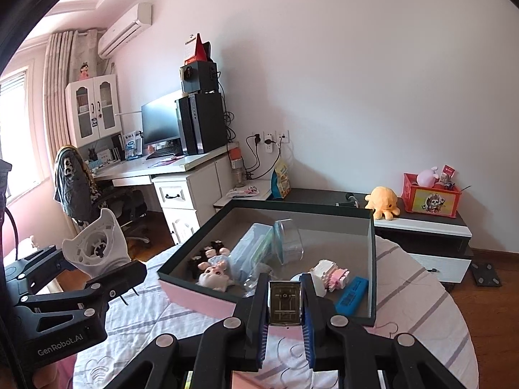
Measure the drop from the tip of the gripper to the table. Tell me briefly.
To bring its tips level with the table, the hand must descend 13.3 cm.
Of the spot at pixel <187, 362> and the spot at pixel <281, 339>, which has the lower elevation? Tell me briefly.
The one that's lower is the spot at pixel <281, 339>.
